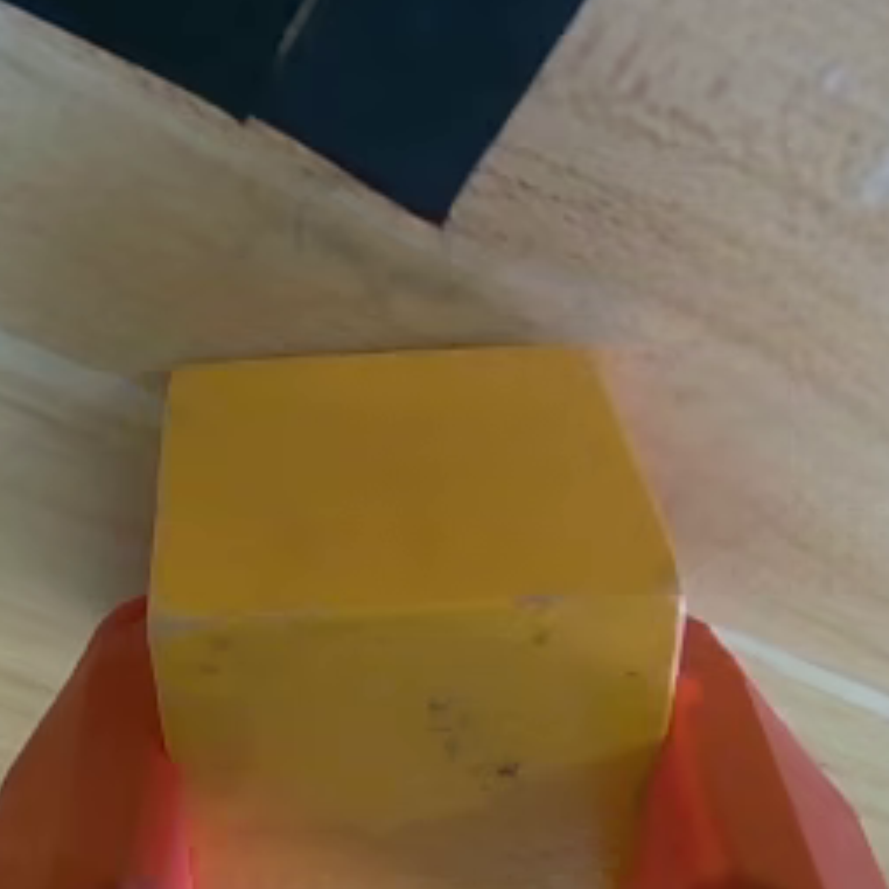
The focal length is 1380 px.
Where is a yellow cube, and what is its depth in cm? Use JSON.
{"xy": [414, 558], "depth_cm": 11.1}
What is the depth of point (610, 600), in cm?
10.7
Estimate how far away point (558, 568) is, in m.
0.109
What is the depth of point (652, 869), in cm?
12.1
